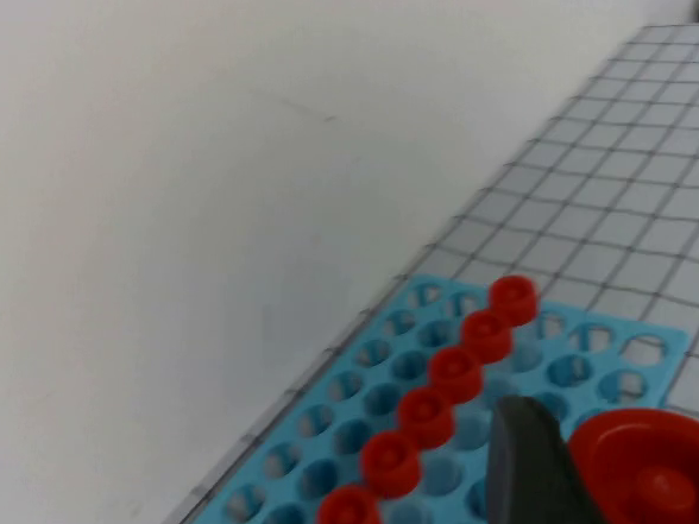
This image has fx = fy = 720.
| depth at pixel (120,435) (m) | 0.506 |
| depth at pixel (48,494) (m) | 0.474 |
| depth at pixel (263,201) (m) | 0.546 |
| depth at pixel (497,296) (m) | 0.462 |
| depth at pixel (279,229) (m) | 0.565 |
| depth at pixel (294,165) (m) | 0.558 |
